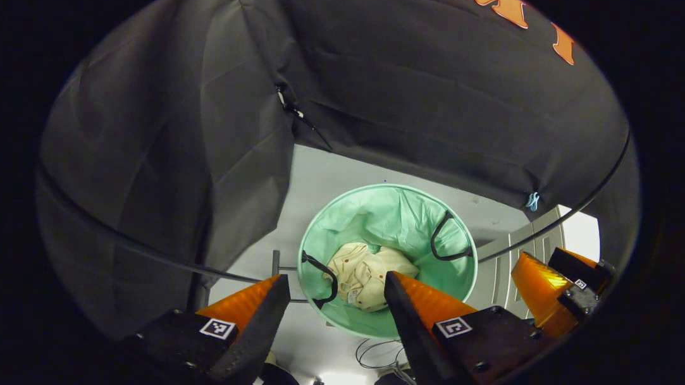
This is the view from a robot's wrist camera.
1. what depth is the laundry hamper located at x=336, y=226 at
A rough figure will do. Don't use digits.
four hundred eighty-one millimetres
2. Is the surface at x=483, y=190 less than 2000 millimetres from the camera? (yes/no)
yes
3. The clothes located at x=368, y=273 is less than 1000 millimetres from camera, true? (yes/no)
yes
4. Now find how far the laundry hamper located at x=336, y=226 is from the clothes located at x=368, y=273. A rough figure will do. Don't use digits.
two hundred thirty-seven millimetres
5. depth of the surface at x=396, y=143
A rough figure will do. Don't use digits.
nine hundred thirty-five millimetres
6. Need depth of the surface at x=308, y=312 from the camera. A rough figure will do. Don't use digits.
six hundred twenty-nine millimetres
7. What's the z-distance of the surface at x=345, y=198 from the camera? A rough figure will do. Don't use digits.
four hundred forty-five millimetres
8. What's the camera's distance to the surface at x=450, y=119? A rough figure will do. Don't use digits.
seven hundred four millimetres
